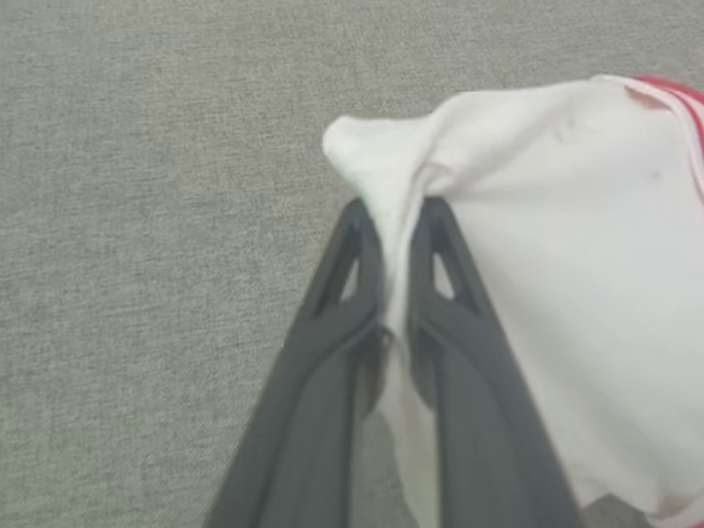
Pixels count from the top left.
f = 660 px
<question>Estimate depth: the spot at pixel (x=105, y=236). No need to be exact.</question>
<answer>22 cm</answer>
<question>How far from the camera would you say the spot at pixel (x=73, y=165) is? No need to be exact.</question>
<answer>24 cm</answer>
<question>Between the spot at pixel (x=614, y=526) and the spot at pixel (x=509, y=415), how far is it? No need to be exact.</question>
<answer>14 cm</answer>
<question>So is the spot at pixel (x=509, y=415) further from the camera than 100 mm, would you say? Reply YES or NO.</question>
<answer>NO</answer>
